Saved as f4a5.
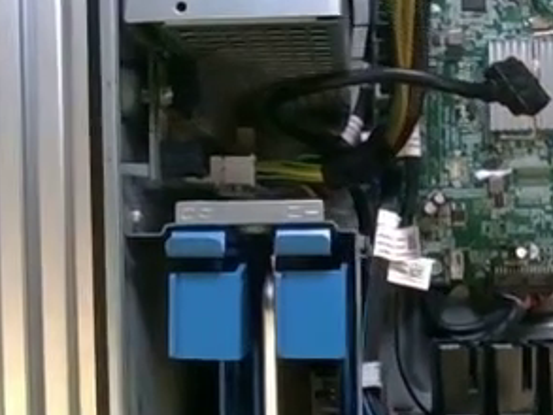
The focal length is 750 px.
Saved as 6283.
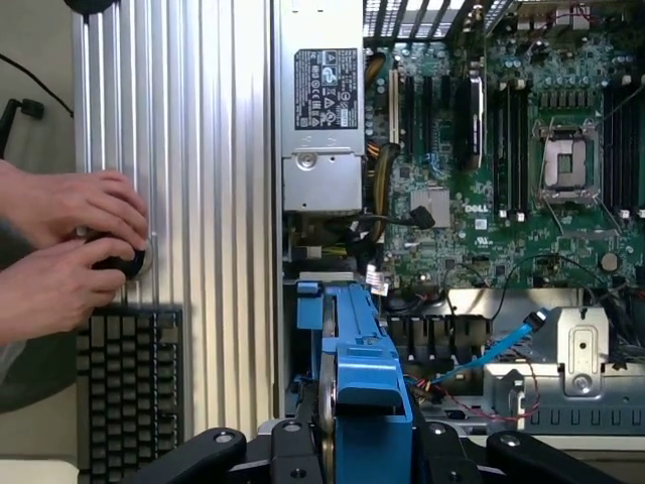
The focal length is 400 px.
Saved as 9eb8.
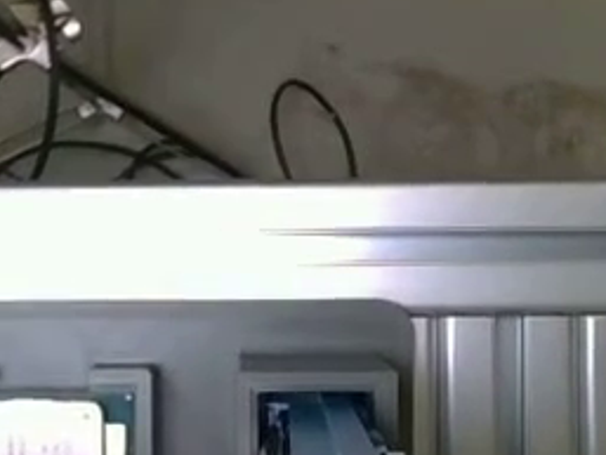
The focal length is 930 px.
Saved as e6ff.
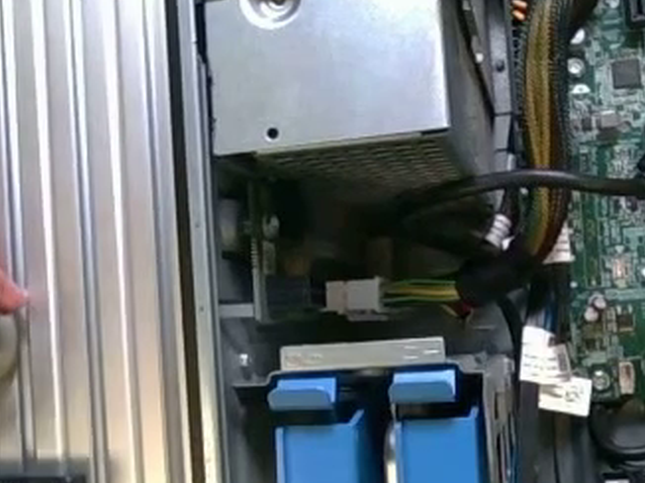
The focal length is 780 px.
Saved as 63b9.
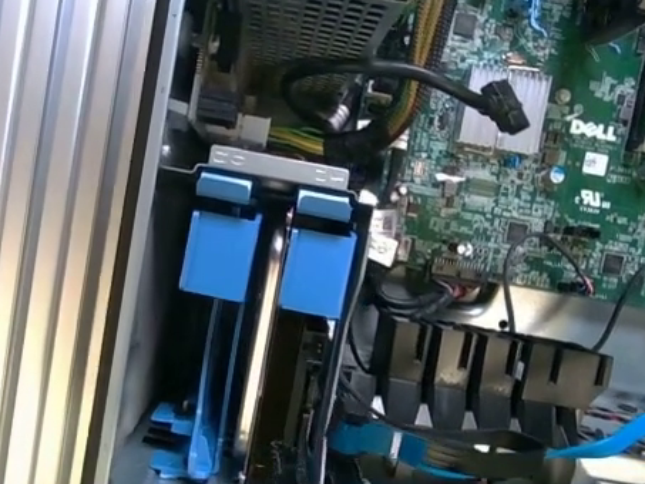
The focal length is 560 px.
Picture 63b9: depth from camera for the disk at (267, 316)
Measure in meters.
The disk at (267, 316) lies at roughly 0.185 m from the camera.
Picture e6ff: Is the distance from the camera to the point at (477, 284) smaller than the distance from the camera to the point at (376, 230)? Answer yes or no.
Yes.
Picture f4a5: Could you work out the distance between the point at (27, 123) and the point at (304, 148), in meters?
The direct distance between the point at (27, 123) and the point at (304, 148) works out to 0.150 m.
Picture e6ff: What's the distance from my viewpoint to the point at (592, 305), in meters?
The distance between the lens and the point at (592, 305) is 0.307 m.
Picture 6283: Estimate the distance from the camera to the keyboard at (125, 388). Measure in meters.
The distance between the lens and the keyboard at (125, 388) is 0.466 m.
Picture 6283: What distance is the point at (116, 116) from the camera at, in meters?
The depth of the point at (116, 116) is 0.496 m.
